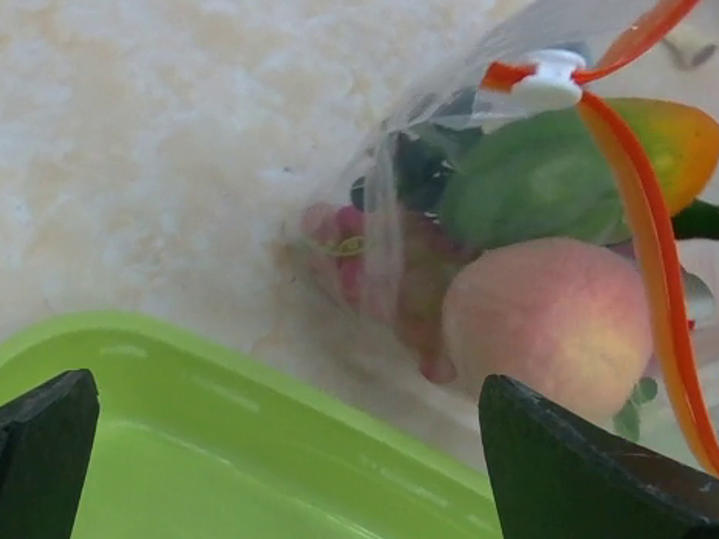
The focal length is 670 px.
Operator: need distance the spot at (312, 104) to the spot at (16, 532)
Answer in millimetres.
Robot: 373 millimeters
Operator: which one closer to camera, the spot at (141, 378) or the spot at (653, 470)?
Robot: the spot at (653, 470)
Operator: What distance separates the spot at (290, 166) from the spot at (141, 378) in millimetres?
Robot: 175 millimeters
Operator: is the spot at (405, 505) nearer to camera compared to the spot at (290, 166)
Reply YES or NO.
Robot: YES
